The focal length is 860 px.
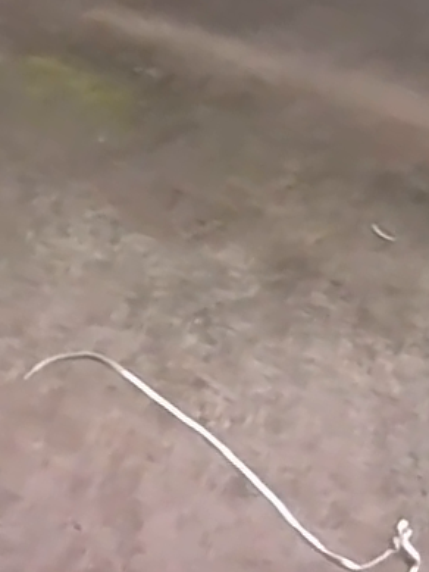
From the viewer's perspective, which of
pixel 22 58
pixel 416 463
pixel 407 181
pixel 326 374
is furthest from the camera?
pixel 22 58

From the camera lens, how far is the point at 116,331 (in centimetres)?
128.6

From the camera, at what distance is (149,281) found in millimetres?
1355

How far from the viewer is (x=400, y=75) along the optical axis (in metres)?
1.857

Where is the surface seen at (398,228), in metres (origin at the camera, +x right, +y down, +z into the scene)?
(0.309, -0.093, 1.451)

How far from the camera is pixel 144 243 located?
1.422 m

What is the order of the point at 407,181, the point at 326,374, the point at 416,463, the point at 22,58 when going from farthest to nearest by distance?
the point at 22,58
the point at 407,181
the point at 326,374
the point at 416,463

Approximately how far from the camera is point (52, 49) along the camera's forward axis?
184.4 cm

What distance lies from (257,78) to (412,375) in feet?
2.560

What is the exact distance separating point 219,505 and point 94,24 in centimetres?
121.0

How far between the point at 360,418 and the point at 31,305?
1.696ft

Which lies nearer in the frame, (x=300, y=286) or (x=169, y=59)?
(x=300, y=286)

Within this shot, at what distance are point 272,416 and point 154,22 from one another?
1069 mm

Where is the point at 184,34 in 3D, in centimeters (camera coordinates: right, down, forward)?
(-6.0, -51.8, 189.3)

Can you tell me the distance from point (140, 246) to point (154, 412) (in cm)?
33.9

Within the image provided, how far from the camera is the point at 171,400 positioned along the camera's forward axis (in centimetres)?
118.9

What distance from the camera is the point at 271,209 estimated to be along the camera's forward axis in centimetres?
145.4

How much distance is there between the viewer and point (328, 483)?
1103 mm

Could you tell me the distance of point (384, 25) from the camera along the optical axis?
203.4 centimetres

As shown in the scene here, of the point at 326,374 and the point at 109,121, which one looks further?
the point at 109,121

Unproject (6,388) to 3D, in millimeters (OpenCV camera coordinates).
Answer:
(-286, 144, 1200)

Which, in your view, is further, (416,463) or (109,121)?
(109,121)

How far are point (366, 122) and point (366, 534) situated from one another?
2.897 feet
